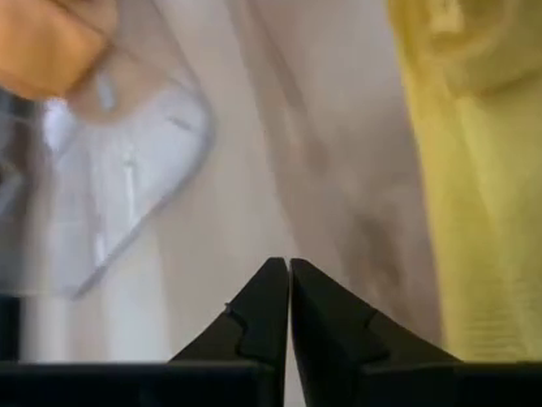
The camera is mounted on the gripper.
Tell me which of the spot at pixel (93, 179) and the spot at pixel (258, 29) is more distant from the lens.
spot at pixel (93, 179)
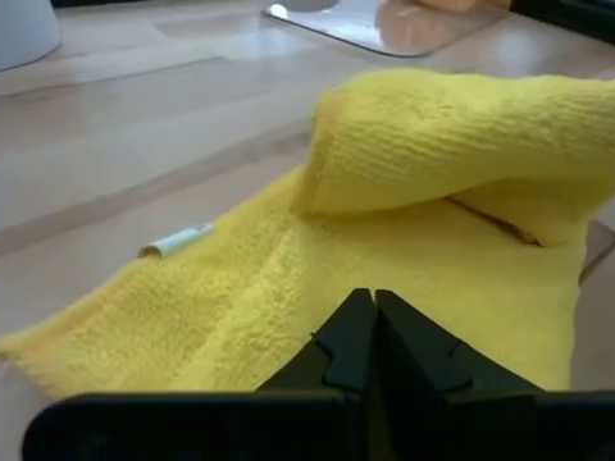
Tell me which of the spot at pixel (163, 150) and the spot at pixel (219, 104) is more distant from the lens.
spot at pixel (219, 104)
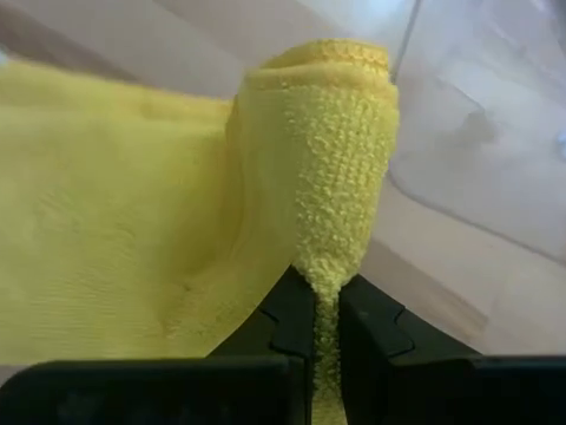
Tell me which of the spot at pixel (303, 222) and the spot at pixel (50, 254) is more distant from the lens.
spot at pixel (50, 254)
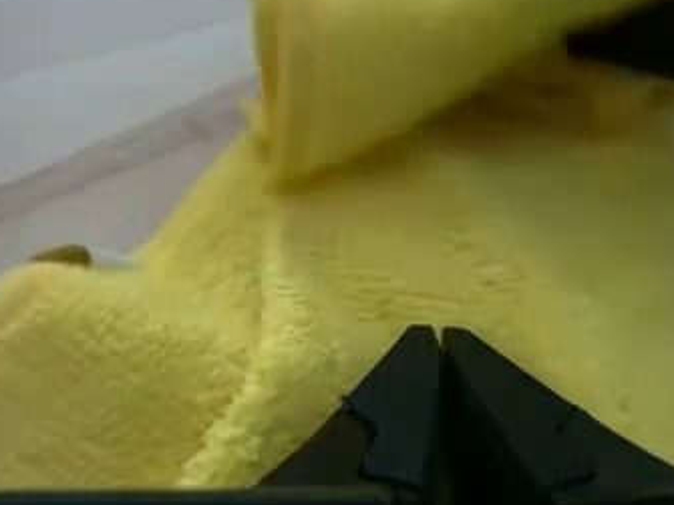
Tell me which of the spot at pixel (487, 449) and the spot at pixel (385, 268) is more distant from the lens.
spot at pixel (385, 268)
